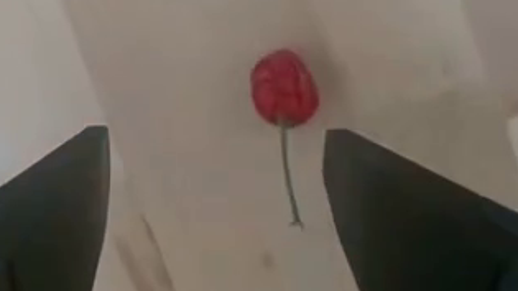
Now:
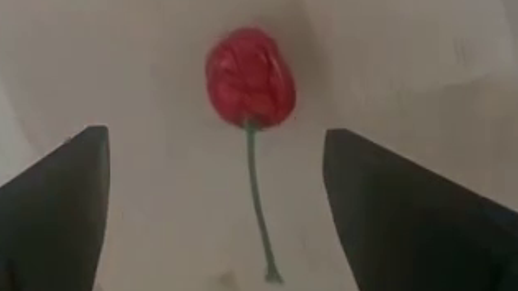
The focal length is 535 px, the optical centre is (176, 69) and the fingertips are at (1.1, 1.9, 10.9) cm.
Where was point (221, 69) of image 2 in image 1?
[261, 79]
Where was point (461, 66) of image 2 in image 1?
[445, 80]
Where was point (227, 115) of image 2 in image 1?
[266, 115]
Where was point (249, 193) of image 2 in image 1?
[282, 176]
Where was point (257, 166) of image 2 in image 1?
[288, 155]
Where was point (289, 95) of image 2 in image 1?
[313, 98]
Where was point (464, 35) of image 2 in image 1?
[446, 58]
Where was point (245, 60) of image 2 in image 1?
[280, 71]
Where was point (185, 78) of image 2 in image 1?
[234, 89]
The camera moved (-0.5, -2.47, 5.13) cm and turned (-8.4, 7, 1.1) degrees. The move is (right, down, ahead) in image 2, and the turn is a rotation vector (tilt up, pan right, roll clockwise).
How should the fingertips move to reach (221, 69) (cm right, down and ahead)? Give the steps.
Match in image 1: (261, 79)
Lens distortion: small
Without the rotation = (261, 79) rotated by (8.4, -7, -1.1) degrees = (195, -1)
Disparity in y = -1 - 69 = -70 px
Pixels from centre = -1 - 69 = -70 px
Depth = (focal length * move down - pixels from centre * move ahead) / disparity = (535 * (-2.47) - (-70) * 5.13) / (-70) = (-1321.45 - (-359.1)) / (-70) = -962.35 / (-70) = 13.7 cm
Right of the camera = (x - centre x) * depth / focal length = (221 - 176) * 13.7 / 535 = 1.2 cm
Down from the camera = (y - centre y) * depth / focal length = (69 - 69) * 13.7 / 535 = 0.0 cm
Offset = (right, down, depth) - fingertips = (1.2, 0.0, 13.7) - (1.1, 1.9, 10.9) = (0.1, -1.9, 2.8) cm
Between the fingers? no
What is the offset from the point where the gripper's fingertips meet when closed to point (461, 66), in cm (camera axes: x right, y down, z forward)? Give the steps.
Match in image 1: (445, 80)
Lens distortion: small
Without the rotation = (445, 80) rotated by (8.4, -7, -1.1) degrees = (369, -2)
Disparity in x = 369 - 461 = -92 px
Pixels from centre = 369 - 176 = 193 px
Depth = (focal length * move right - pixels from centre * move ahead) / disparity = (535 * (-0.5) - 193 * 5.13) / (-92) = (-267.5 - 990.09) / (-92) = -1257.59 / (-92) = 13.7 cm
Right of the camera = (x - centre x) * depth / focal length = (461 - 176) * 13.7 / 535 = 7.3 cm
Down from the camera = (y - centre y) * depth / focal length = (66 - 69) * 13.7 / 535 = -0.1 cm
Offset = (right, down, depth) - fingertips = (7.3, -0.1, 13.7) - (1.1, 1.9, 10.9) = (6.2, -2.0, 2.8) cm
Between the fingers? no
